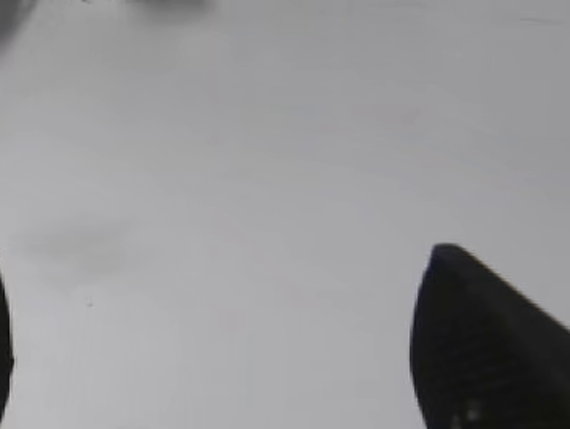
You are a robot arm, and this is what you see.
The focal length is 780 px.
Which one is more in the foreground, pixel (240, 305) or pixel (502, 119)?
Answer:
pixel (240, 305)
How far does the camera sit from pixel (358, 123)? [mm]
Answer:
393 mm
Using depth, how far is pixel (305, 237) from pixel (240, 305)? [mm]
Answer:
45 mm
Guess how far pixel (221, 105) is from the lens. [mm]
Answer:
394 mm
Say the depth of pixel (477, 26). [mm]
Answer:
432 mm
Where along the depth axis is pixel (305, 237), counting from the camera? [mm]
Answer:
356 mm
